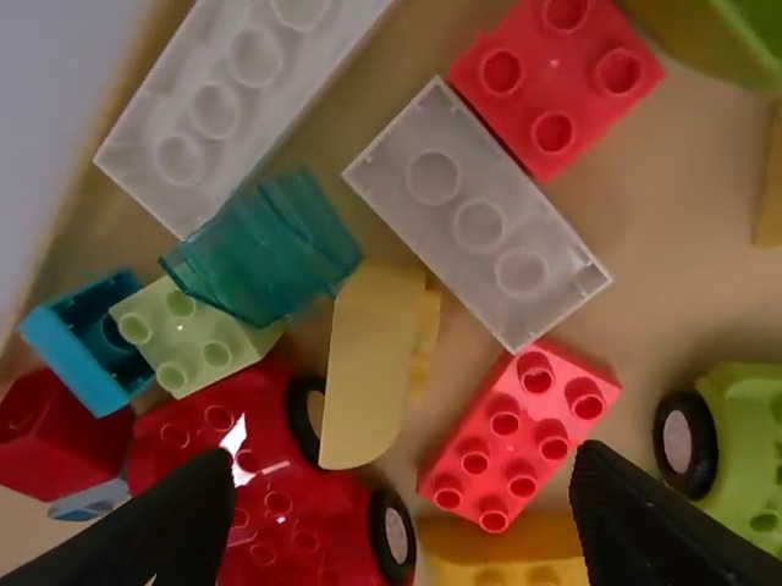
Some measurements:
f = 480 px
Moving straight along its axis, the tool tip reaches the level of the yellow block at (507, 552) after 2.9cm.
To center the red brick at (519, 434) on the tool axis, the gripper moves 3.4cm to the right and 2.5cm down.
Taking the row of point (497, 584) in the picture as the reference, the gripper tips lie above it.
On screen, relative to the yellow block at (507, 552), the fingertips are higher.
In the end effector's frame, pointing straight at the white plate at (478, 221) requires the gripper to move up.
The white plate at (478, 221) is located 6.1cm from the end effector's fingertips.
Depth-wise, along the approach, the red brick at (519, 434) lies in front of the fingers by 3.8cm.
